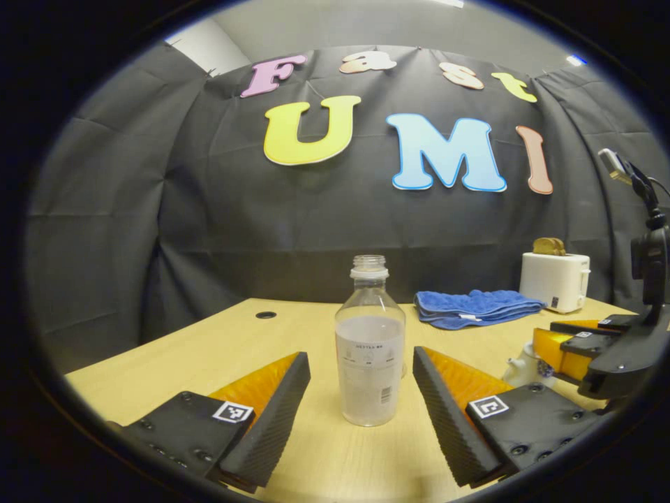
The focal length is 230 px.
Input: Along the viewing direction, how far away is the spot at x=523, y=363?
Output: The estimated depth of the spot at x=523, y=363 from the camera is 15.3 cm.
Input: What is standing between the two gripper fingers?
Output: It is a clear bottle with a label and no cap on it.
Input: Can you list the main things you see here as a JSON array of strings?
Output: ["clear bottle", "blue towel", "white toaster", "wooden table", "black curtain", "colorful letters", "gripper fingers", "robot arm"]
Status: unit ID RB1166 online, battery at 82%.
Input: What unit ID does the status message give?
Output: RB1166
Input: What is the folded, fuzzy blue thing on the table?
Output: It looks like a folded blue towel or cloth.
